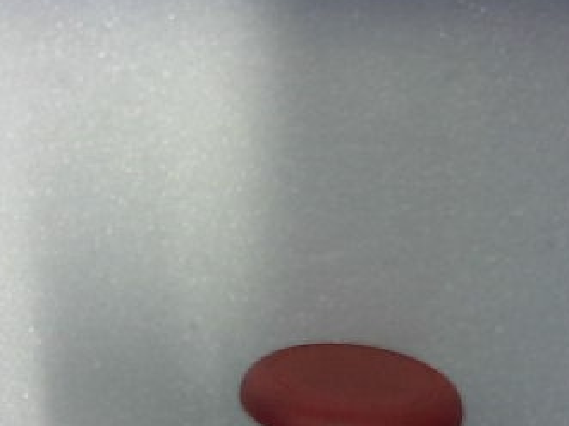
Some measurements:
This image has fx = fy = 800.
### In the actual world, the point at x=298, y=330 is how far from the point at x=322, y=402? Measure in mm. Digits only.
33

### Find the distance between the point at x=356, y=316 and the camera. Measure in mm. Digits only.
165

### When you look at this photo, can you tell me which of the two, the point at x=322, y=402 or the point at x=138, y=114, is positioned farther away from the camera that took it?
point at x=138, y=114

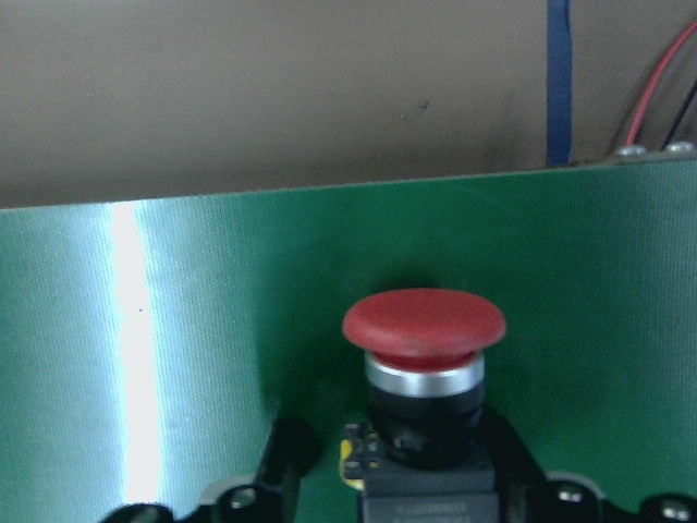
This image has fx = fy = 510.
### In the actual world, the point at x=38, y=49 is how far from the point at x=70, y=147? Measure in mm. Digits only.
41

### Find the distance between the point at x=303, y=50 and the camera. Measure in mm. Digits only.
205

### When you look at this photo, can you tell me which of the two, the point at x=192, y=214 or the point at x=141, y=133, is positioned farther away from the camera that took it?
point at x=141, y=133

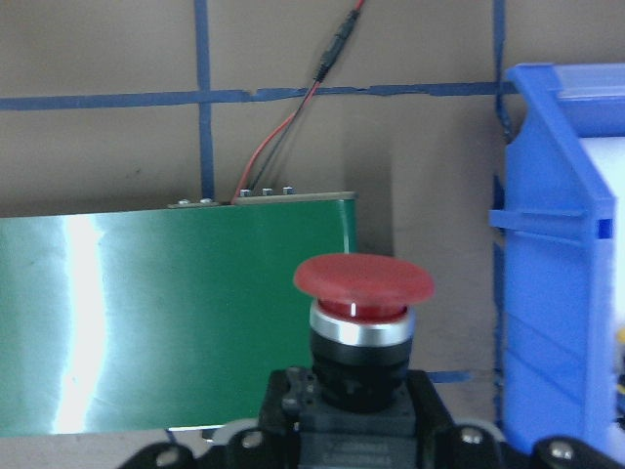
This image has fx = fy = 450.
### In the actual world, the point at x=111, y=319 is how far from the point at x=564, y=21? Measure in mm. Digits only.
413

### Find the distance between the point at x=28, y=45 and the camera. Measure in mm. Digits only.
355

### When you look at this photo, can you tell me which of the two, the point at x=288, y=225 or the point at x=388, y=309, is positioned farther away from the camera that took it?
point at x=288, y=225

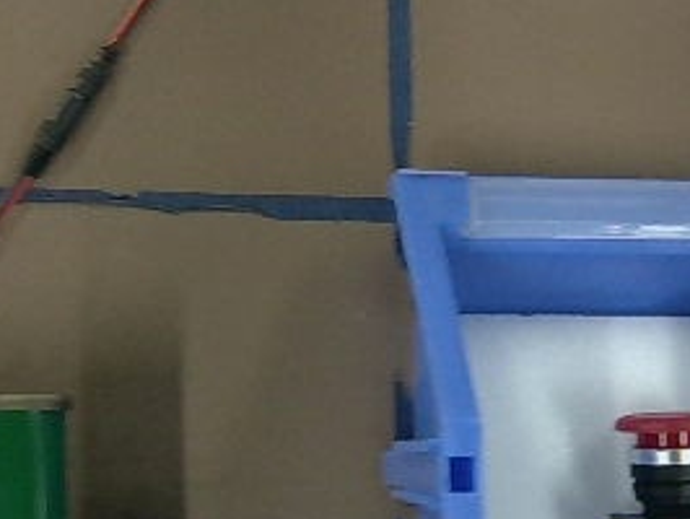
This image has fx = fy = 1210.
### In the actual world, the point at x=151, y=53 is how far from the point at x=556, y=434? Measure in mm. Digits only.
220

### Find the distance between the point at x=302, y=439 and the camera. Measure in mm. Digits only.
477

